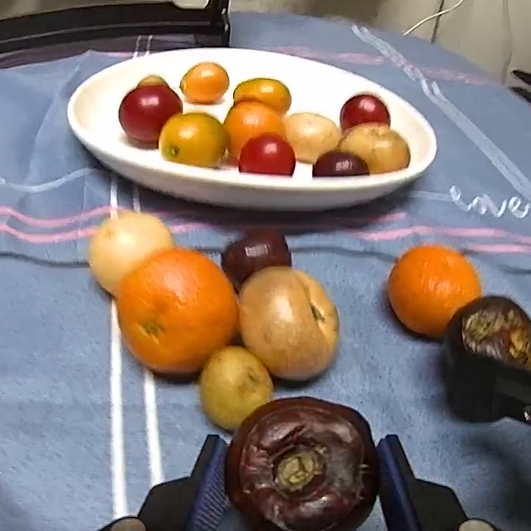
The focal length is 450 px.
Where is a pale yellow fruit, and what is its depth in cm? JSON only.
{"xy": [126, 240], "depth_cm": 17.4}
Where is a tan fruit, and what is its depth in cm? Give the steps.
Location: (290, 323)
Edges: (289, 268), (289, 379)
Size in the image = 379 - 268 = 111 px
Real size ≈ 4.2 cm
Depth = focal length · real size / size in the image = 450 · 4.2 / 111 = 17.0 cm
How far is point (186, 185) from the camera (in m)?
0.21
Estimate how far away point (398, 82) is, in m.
0.43
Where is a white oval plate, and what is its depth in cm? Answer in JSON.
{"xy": [318, 87], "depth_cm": 35.7}
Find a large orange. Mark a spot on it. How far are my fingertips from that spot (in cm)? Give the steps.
Where the fingertips would meet: at (299, 446), depth ≈ 13.1 cm
Large orange: at (175, 303), depth ≈ 14.8 cm
Forward = object depth - fingertip depth = 14.8 - 13.1 = 1.7 cm
Right of the fingertips ≈ -4.2 cm
Down from the fingertips ≈ -4.3 cm
Total distance = √(forward² + right² + down²) = √(1.7² + (-4.2)² + (-4.3)²) = 6.2 cm
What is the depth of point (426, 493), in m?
0.09
